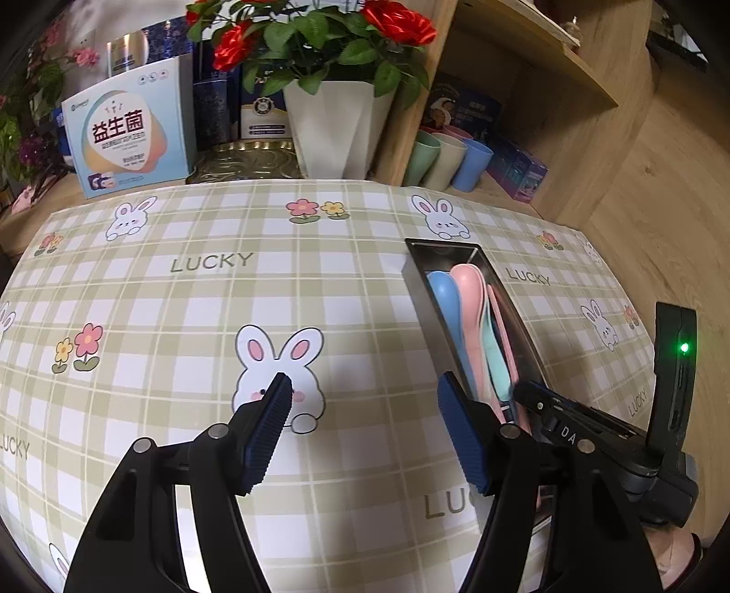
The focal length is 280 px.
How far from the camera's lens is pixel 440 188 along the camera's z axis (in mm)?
498

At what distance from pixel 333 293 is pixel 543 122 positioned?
2.260ft

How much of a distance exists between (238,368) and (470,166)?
52.3 centimetres

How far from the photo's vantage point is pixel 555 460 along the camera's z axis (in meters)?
0.061

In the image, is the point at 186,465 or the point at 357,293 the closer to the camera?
the point at 186,465

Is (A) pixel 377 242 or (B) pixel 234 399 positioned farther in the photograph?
(A) pixel 377 242

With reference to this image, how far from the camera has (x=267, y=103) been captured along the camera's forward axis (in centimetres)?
47.0

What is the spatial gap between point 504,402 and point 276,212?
33.1cm

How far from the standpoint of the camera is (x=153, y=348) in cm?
19.1

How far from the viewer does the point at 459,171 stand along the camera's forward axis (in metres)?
0.497

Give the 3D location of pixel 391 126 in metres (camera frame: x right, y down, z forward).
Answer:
(0.044, -0.272, 0.370)

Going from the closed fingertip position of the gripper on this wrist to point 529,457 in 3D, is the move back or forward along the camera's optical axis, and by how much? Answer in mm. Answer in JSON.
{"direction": "back", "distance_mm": 71}

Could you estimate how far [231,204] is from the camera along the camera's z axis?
1.071 feet

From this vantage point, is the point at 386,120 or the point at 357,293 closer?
the point at 357,293

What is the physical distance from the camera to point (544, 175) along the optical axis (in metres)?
0.526

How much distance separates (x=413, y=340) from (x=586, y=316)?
0.316 meters

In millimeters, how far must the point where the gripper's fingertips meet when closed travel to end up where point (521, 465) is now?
85

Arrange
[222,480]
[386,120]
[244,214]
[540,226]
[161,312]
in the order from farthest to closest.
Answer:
[540,226] → [386,120] → [244,214] → [161,312] → [222,480]

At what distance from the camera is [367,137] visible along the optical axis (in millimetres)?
363

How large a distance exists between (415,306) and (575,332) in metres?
0.248

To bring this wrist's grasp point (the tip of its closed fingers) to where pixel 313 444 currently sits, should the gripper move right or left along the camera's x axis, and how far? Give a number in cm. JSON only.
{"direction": "left", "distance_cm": 3.5}

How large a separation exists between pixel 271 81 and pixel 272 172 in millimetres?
197

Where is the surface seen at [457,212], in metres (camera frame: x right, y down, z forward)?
(0.150, -0.144, 0.414)

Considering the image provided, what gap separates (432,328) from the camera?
23.3 centimetres

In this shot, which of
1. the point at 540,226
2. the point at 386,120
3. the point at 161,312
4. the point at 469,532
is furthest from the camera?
the point at 540,226

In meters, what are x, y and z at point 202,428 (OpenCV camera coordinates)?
(-0.117, 0.091, 0.166)

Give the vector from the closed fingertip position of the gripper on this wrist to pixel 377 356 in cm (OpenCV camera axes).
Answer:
(1.2, 1.0, 10.3)
